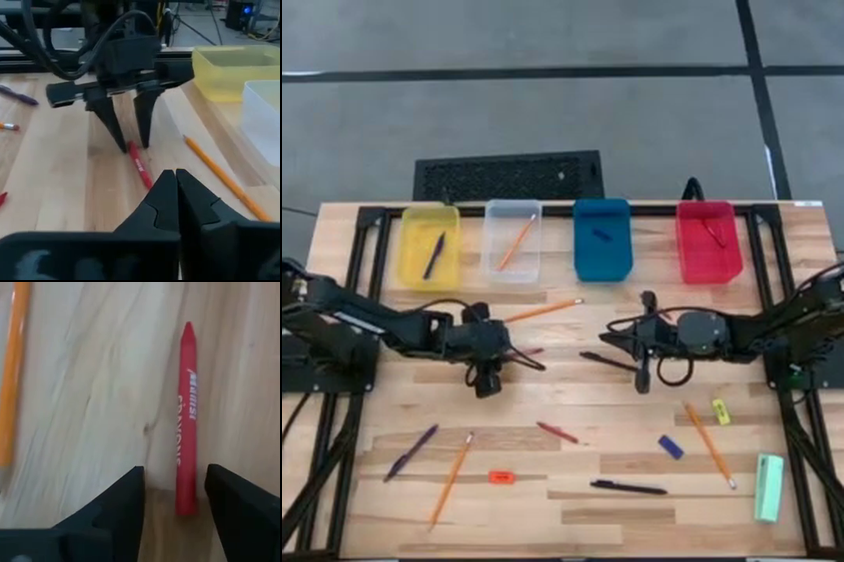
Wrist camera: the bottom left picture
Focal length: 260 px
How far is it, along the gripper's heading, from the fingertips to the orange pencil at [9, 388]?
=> 1.9 cm.
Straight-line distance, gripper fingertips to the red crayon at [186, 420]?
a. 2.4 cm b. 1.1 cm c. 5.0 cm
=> a. 2.4 cm
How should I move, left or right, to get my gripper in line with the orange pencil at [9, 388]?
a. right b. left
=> b. left
